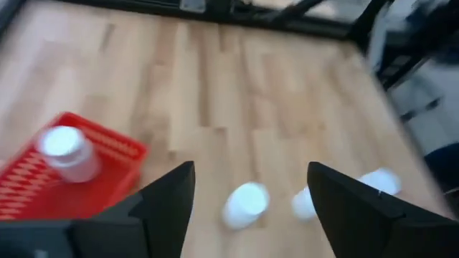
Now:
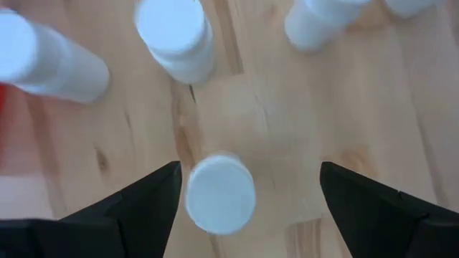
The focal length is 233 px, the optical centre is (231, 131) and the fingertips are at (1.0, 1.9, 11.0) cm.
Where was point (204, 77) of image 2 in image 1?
[243, 227]
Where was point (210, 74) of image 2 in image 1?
[247, 226]
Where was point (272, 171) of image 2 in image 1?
out of view
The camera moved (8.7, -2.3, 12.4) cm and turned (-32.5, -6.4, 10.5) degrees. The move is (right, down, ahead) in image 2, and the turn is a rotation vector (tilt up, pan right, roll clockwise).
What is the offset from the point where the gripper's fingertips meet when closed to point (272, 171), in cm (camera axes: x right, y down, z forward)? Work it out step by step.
In image 1: out of view, so can't triangulate
Estimated depth ≈ 18.9 cm
Right of the camera = (x - centre x) * depth / focal length = (272 - 231) * 18.9 / 233 = 3.3 cm
Down from the camera = (y - centre y) * depth / focal length = (171 - 131) * 18.9 / 233 = 3.2 cm
From the fingertips = (right, down, depth) - fingertips = (3.3, 3.2, 18.9) - (1.0, 1.9, 11.0) = (2.3, 1.3, 7.9) cm
If I closed now, would that point be between the fingertips? no
